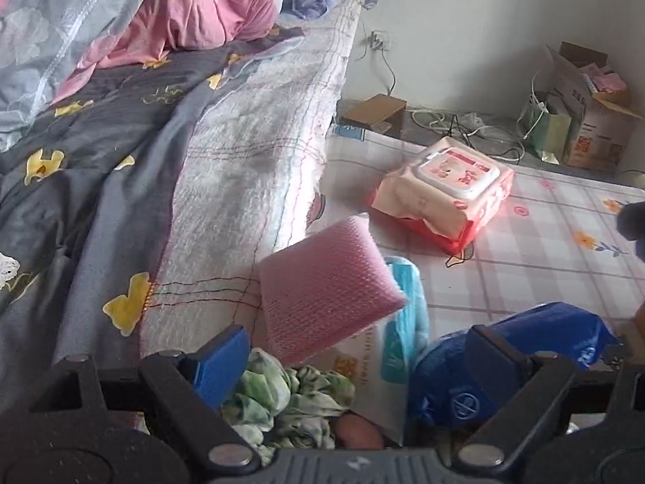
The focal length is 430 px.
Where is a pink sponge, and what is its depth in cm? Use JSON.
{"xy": [325, 287], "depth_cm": 25.0}
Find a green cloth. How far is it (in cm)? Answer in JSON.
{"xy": [278, 408], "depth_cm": 21.0}
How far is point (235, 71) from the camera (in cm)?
71.8
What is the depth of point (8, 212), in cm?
36.2
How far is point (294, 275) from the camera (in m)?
0.269
